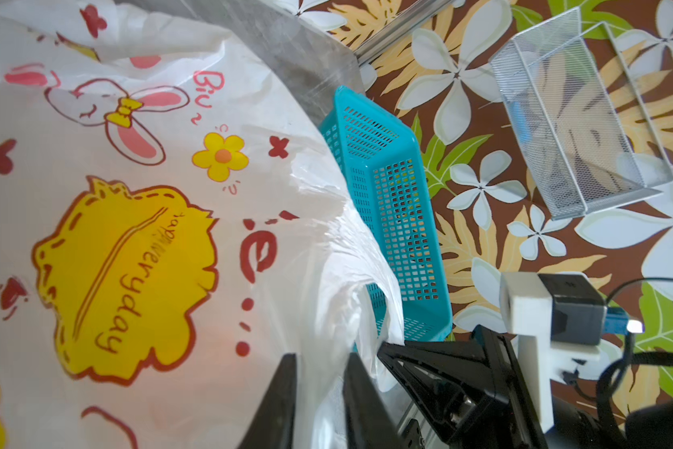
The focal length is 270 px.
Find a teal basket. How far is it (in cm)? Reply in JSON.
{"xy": [373, 144], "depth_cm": 50.5}
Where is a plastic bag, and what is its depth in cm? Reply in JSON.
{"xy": [106, 147], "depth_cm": 16.3}
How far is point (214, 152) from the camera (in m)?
0.180
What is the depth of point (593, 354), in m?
0.156
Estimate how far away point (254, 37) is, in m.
0.406
